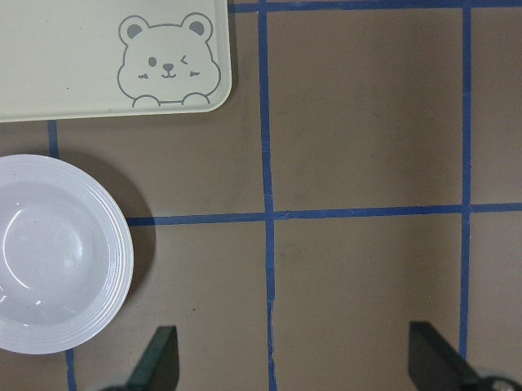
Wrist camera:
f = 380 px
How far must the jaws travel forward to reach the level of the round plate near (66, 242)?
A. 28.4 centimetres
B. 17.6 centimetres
A
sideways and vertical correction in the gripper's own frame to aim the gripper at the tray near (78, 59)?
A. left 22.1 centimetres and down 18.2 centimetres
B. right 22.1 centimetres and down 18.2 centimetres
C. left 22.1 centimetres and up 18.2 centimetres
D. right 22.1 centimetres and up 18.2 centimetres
C
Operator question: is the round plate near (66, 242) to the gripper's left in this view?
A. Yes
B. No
A
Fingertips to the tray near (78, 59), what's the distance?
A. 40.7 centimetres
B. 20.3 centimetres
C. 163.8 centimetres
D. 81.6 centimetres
A
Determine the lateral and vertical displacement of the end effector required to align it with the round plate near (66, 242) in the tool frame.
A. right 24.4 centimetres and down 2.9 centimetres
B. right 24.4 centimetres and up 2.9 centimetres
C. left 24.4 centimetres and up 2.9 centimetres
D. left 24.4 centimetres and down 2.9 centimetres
D
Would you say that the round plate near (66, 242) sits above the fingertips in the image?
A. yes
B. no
A
